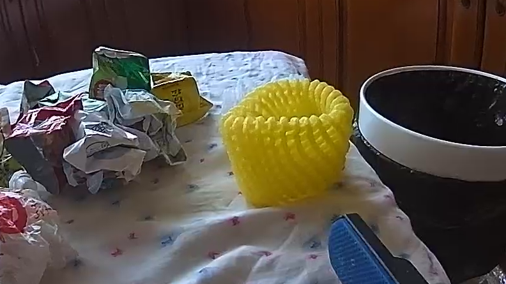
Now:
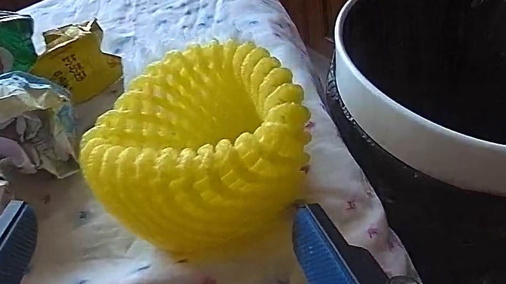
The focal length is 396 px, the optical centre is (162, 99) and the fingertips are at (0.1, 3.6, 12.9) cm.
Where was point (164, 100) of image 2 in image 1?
[266, 105]
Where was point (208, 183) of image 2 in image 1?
[306, 135]
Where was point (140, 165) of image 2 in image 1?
[270, 123]
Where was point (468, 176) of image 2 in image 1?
[444, 167]
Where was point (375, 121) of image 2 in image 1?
[386, 140]
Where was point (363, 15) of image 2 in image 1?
[379, 89]
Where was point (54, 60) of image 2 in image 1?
[165, 90]
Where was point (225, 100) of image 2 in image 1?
[303, 109]
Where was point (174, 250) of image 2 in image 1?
[263, 203]
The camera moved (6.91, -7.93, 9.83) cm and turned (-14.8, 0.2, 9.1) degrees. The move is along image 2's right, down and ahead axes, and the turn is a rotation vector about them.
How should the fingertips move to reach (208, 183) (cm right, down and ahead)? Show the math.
Same point in image 1: (306, 135)
Lens distortion: small
Corrected for the turn = (306, 135) rotated by (14.8, -0.2, -9.1) degrees = (303, 9)
Shift in y = 9 − 183 = -174 px
Pixels from centre = 9 − 99 = -90 px
Depth = (focal length × move down − pixels from centre × move ahead) ÷ shift = (396 × (-7.93) − (-90) × 9.83) ÷ (-174) = (-3140.28 − (-884.7)) ÷ (-174) = -2255.58 ÷ (-174) = 13.0 cm
Right of the camera = (x − centre x) × depth ÷ focal length = (208 − 162) × 13.0 ÷ 396 = 1.5 cm
Down from the camera = (y − centre y) × depth ÷ focal length = (183 − 99) × 13.0 ÷ 396 = 2.8 cm
From the fingertips = (right, down, depth) − fingertips = (1.5, 2.8, 13.0) − (0.1, 3.6, 12.9) = (1.4, -0.8, 0.1) cm
Would the fingertips close on that exact spot? yes
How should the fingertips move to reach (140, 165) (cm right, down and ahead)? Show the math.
Same point in image 1: (270, 123)
Lens distortion: small
Corrected for the turn = (270, 123) rotated by (14.8, -0.2, -9.1) degrees = (265, 2)
Shift in y = 2 − 165 = -163 px
Pixels from centre = 2 − 99 = -97 px
Depth = (focal length × move down − pixels from centre × move ahead) ÷ shift = (396 × (-7.93) − (-97) × 9.83) ÷ (-163) = (-3140.28 − (-953.51)) ÷ (-163) = -2186.77 ÷ (-163) = 13.4 cm
Right of the camera = (x − centre x) × depth ÷ focal length = (140 − 162) × 13.4 ÷ 396 = -0.7 cm
Down from the camera = (y − centre y) × depth ÷ focal length = (165 − 99) × 13.4 ÷ 396 = 2.2 cm
From the fingertips = (right, down, depth) − fingertips = (-0.7, 2.2, 13.4) − (0.1, 3.6, 12.9) = (-0.8, -1.4, 0.5) cm
Would the fingertips close on that exact spot? maybe
